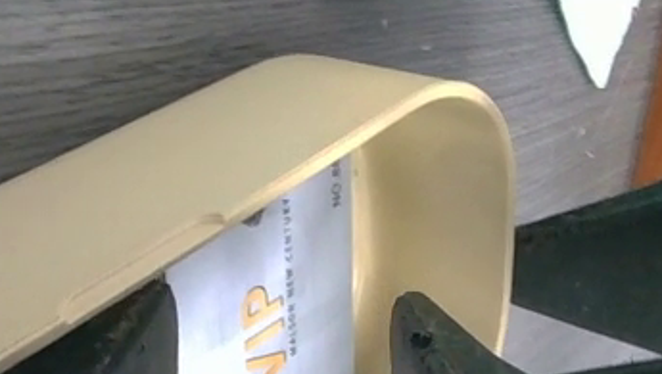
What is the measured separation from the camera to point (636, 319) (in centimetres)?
19.5

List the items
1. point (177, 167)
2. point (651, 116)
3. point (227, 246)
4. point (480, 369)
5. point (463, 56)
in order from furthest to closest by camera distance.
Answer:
1. point (651, 116)
2. point (463, 56)
3. point (227, 246)
4. point (177, 167)
5. point (480, 369)

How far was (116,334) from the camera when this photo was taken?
10.9 centimetres

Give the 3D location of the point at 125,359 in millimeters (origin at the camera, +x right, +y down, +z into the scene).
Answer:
(-26, 22, 103)

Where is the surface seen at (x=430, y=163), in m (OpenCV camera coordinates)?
(0.021, -0.005, 0.179)

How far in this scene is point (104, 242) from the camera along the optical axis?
0.343ft

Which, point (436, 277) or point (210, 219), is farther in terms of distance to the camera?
point (436, 277)

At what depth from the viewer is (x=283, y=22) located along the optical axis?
0.172 metres

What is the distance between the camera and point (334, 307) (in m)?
0.188

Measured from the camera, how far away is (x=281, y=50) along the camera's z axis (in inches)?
6.82

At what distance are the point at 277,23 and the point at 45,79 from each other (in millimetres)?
55

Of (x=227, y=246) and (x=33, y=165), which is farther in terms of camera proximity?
(x=227, y=246)

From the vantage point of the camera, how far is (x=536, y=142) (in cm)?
29.0

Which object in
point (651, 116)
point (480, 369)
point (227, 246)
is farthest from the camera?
point (651, 116)

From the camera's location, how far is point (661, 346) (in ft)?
0.650

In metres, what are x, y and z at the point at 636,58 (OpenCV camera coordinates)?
(0.125, -0.053, 0.346)

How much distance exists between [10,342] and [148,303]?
1.28 inches

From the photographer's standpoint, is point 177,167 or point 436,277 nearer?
point 177,167

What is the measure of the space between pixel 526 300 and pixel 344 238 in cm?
4.7

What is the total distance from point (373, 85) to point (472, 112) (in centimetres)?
2.5

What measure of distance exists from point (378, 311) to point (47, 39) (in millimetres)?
106

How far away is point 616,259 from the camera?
187 mm
